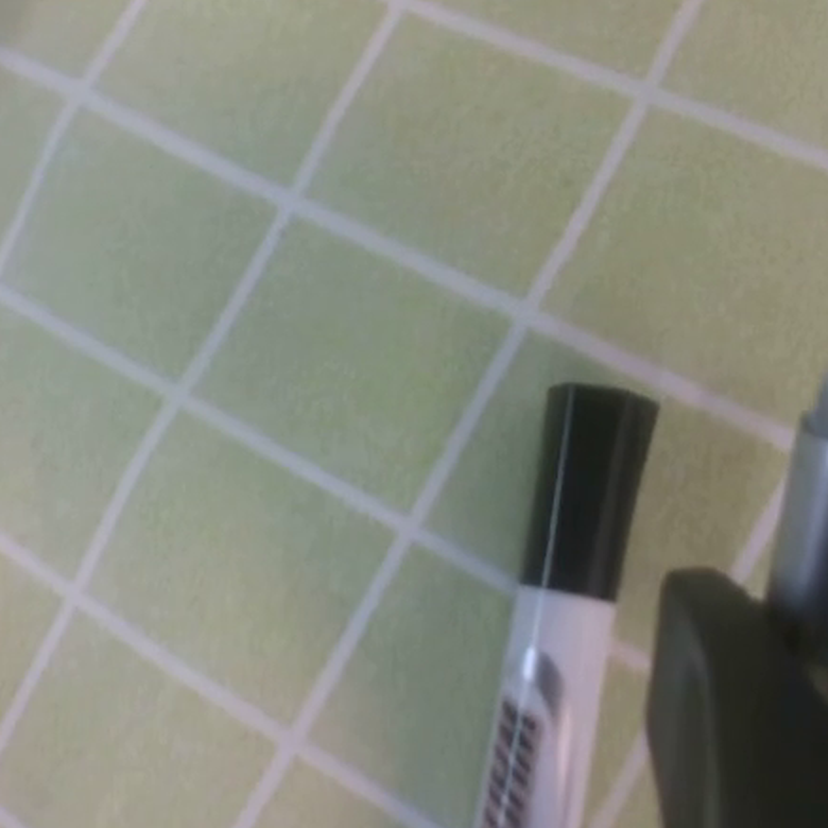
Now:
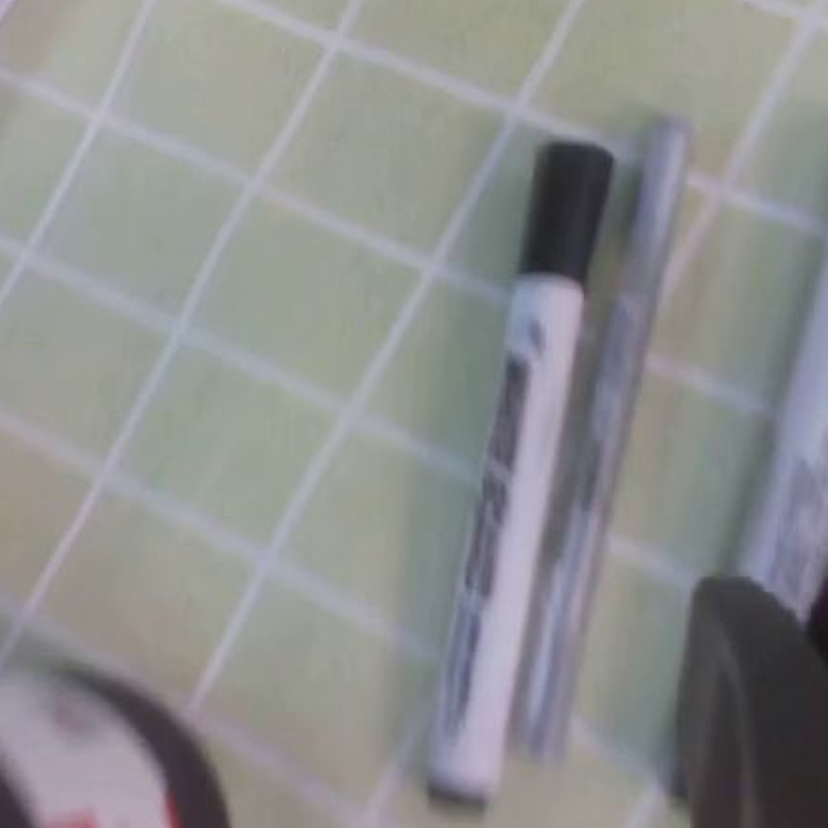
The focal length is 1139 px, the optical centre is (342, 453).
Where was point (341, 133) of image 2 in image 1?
[287, 333]
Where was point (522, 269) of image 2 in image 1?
[531, 568]
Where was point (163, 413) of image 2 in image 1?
[49, 712]
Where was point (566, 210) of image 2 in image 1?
[594, 489]
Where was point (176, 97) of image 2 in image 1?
[75, 273]
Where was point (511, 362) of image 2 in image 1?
[514, 708]
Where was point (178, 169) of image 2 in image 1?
[75, 372]
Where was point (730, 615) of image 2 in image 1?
on the gripper
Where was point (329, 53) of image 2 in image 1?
[273, 221]
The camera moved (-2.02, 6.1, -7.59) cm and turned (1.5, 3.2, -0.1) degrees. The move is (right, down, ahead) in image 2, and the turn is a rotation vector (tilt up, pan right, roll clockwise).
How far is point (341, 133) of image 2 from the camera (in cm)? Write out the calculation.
Match in image 1: (287, 333)
Lens distortion: small
Without the rotation = (287, 333) rotated by (-1.5, -3.2, 0.1) degrees = (223, 362)
Shift in y = 362 - 133 = 229 px
Pixels from centre = 362 - 453 = -91 px
Depth = (focal length * move down - pixels from centre * move ahead) / shift = (1139 * 6.1 - (-91) * (-7.59)) / 229 = (6947.9 - 690.69) / 229 = 6257.21 / 229 = 27.3 cm
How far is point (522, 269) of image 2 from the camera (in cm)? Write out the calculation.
Match in image 1: (531, 568)
Lens distortion: small
Without the rotation = (531, 568) rotated by (-1.5, -3.2, 0.1) degrees = (466, 597)
Shift in y = 597 - 269 = 328 px
Pixels from centre = 597 - 453 = 144 px
Depth = (focal length * move down - pixels from centre * move ahead) / shift = (1139 * 6.1 - 144 * (-7.59)) / 328 = (6947.9 - (-1092.96)) / 328 = 8040.86 / 328 = 24.5 cm
